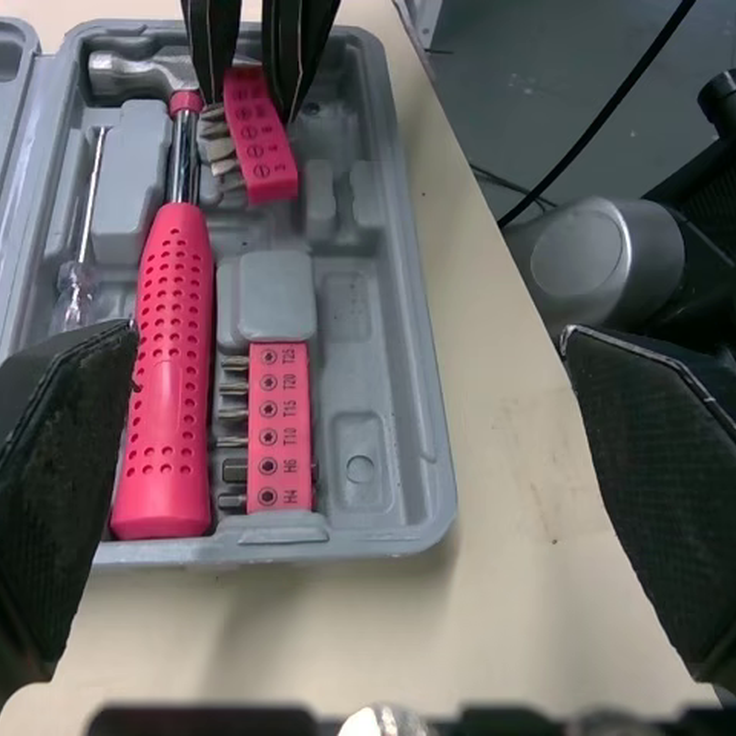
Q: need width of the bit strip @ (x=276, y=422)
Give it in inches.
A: 0.6 inches
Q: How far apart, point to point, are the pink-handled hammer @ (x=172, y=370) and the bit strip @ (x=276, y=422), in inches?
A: 1.2 inches
